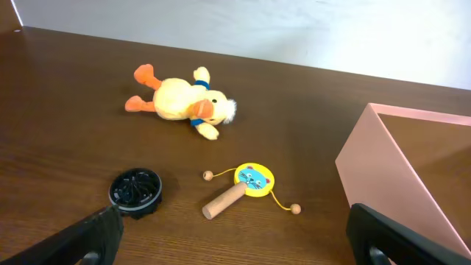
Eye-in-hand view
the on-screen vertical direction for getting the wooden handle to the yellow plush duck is up
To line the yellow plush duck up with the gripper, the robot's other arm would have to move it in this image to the right.
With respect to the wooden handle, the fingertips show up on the right side of the frame.
